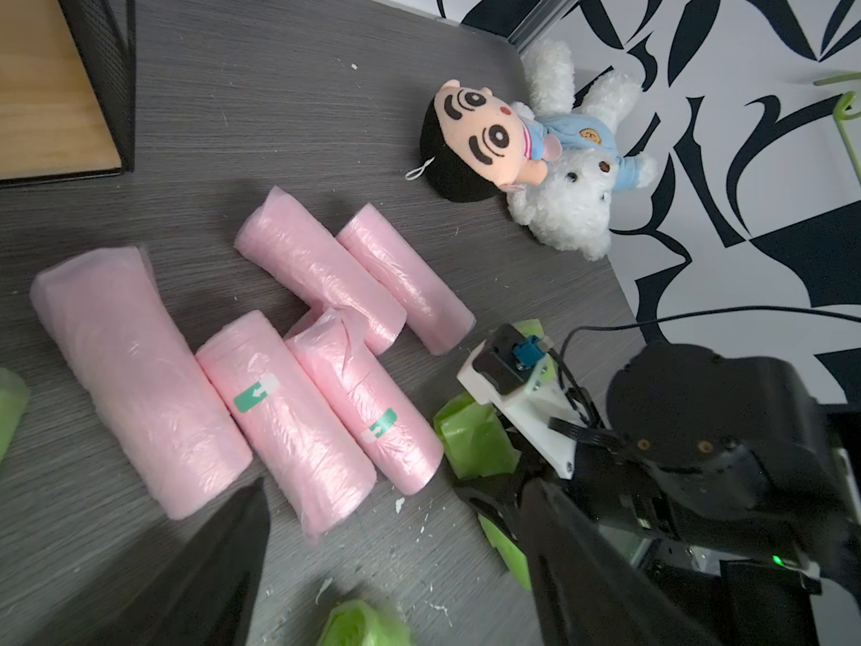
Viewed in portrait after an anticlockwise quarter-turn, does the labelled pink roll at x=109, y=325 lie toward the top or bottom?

Bottom.

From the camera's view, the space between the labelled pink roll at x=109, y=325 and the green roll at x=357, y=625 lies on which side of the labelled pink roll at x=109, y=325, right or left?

Right.

